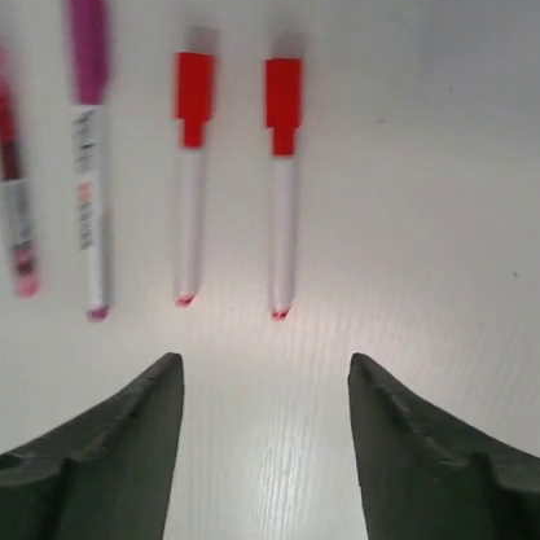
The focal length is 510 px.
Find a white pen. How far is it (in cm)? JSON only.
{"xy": [194, 67], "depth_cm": 18.3}
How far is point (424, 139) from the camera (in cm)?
18.9
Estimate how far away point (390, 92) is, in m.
0.18
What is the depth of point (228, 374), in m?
0.26
